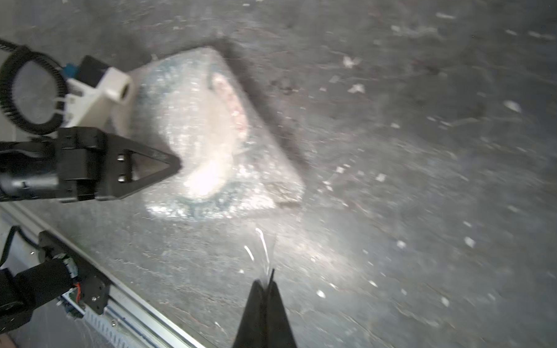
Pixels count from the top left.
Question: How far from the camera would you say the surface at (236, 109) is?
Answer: That's 8.9in.

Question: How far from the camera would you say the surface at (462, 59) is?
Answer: That's 6.7in.

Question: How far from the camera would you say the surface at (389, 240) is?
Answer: That's 8.1in.

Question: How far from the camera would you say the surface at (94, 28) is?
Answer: That's 11.3in.

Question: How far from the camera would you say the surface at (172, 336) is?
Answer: That's 12.6in.

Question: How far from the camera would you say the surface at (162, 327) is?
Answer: That's 12.8in.

